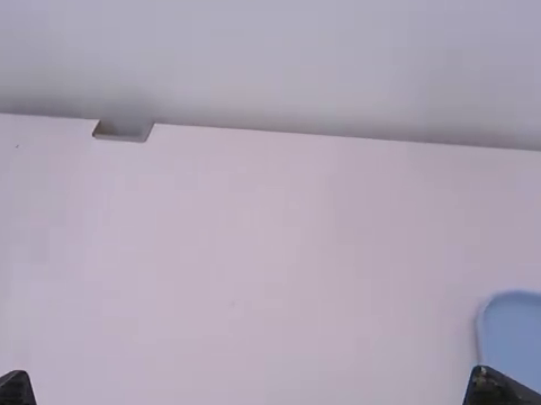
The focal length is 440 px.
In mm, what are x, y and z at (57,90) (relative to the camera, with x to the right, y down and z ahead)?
(-249, -131, 512)

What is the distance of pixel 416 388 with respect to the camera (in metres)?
0.30

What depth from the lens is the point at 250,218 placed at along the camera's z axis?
1.328 feet

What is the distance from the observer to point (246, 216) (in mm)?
407

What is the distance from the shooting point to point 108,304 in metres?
0.35

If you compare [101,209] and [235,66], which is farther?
[235,66]

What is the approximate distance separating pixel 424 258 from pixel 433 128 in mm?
174

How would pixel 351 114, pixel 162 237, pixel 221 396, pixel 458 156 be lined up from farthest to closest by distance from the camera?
pixel 351 114
pixel 458 156
pixel 162 237
pixel 221 396

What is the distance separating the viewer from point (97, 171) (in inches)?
17.63

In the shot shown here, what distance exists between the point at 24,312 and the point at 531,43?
0.49m

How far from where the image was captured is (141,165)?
453mm

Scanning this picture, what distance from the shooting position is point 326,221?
401 millimetres

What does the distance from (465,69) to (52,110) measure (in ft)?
1.52

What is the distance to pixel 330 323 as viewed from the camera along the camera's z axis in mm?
337

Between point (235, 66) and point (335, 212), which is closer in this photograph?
point (335, 212)

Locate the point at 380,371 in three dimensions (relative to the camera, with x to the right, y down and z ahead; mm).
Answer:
(79, 121, 312)

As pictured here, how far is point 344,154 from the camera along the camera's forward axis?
457 millimetres

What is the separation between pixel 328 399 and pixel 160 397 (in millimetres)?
119

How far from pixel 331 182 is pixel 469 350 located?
19.0 centimetres

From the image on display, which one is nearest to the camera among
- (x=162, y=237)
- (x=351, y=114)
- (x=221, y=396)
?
(x=221, y=396)

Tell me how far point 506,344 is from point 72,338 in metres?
0.33

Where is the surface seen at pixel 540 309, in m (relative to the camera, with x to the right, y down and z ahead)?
(0.205, 0.082, 0.339)

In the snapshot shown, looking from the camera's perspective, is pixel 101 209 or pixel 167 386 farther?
pixel 101 209
